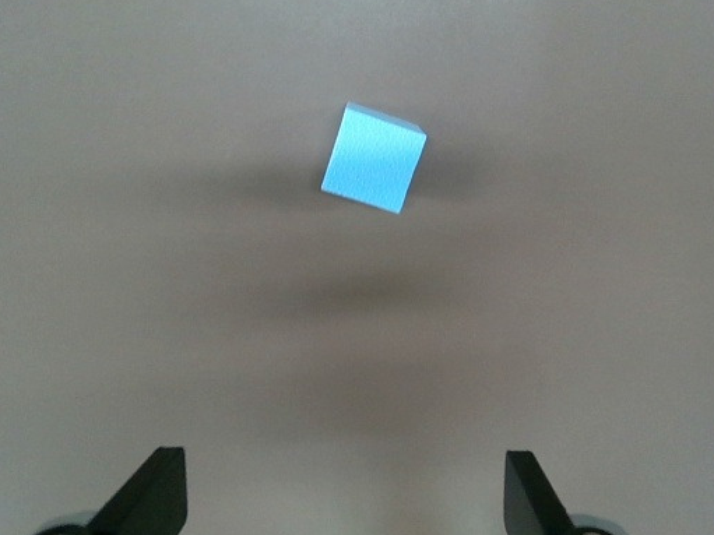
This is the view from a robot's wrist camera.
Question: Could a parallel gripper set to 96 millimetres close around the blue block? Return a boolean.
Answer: true

